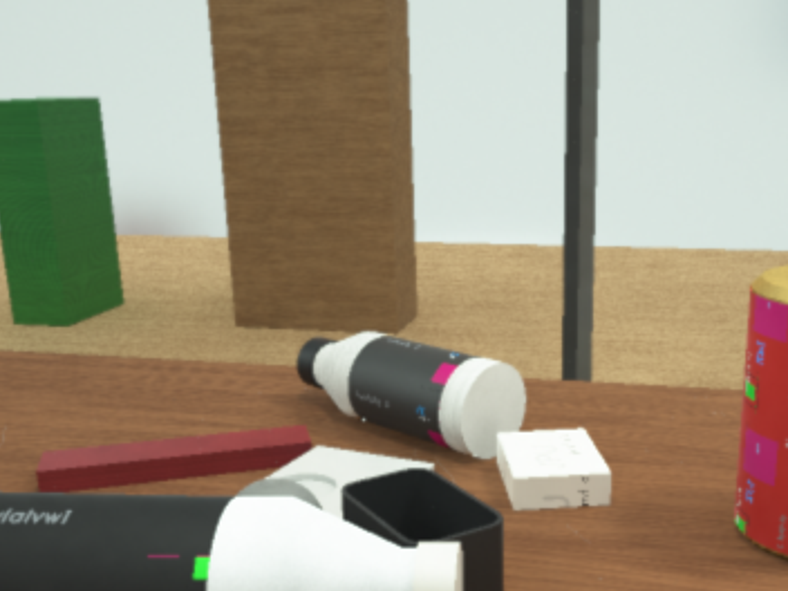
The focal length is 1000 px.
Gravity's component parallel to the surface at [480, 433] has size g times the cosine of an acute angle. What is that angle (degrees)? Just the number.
0
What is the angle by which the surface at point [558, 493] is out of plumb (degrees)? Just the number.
0
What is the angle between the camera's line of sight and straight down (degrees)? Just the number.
78
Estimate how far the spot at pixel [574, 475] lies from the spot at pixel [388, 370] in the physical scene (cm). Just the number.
12.7
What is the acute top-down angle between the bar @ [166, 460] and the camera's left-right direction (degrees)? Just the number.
11
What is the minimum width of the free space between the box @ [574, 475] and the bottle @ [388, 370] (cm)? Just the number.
0.8
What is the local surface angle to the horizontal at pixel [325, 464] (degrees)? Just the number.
2
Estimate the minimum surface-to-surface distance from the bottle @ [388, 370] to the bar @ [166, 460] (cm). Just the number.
3.0
